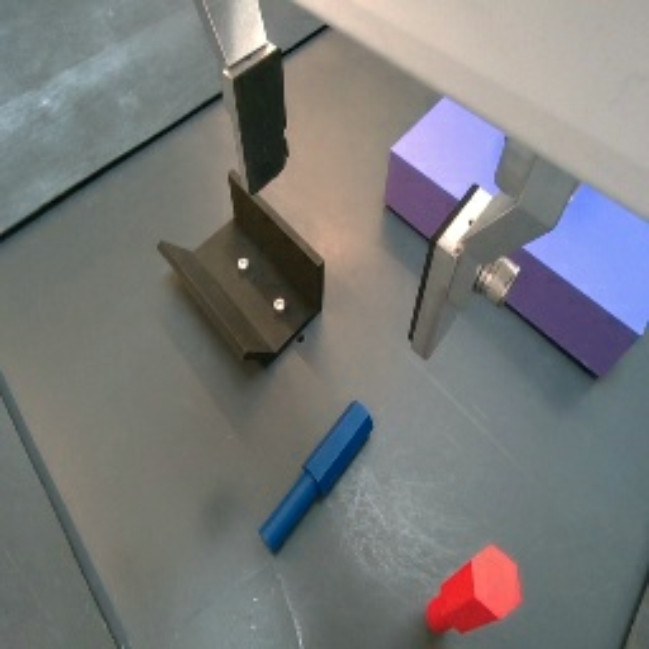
Q1. Of the fixture at pixel 249,287 and point 308,125, which has the smaller depth?
A1. the fixture at pixel 249,287

Q2. Now find how far point 308,125 is from the fixture at pixel 249,287.
A2. 7.9 inches

Q3. Report the depth value at point 488,508.
A3. 11.2 inches

Q4. Can you tell how far point 112,257 is from the camera?
A4. 15.1 inches

